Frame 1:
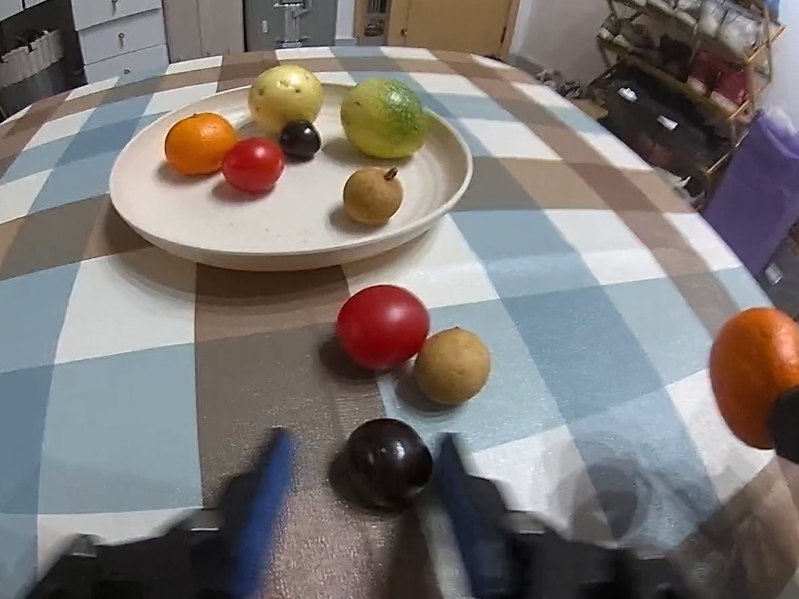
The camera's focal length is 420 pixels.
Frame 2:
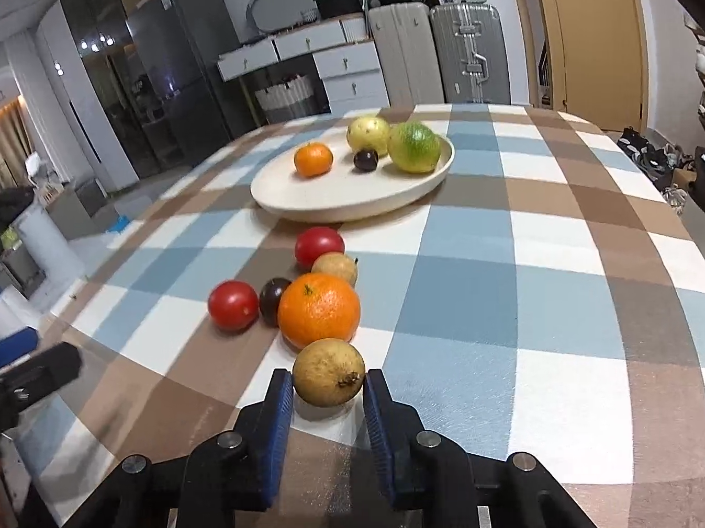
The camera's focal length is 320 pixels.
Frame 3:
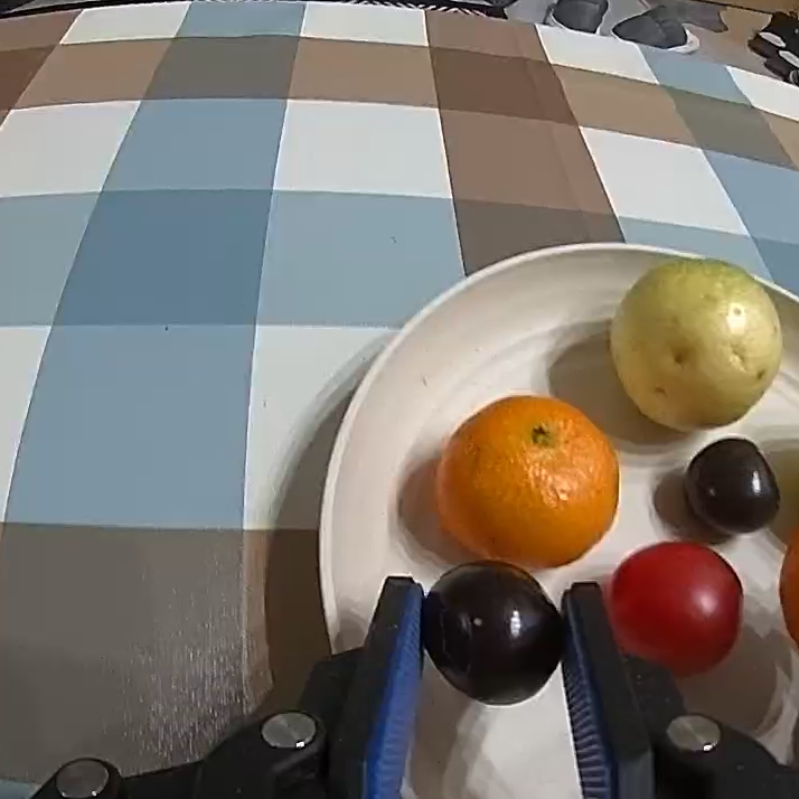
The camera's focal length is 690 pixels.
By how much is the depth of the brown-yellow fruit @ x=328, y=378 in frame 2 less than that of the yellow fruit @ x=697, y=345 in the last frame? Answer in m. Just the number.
0.046

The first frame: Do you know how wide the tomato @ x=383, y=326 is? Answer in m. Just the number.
0.032

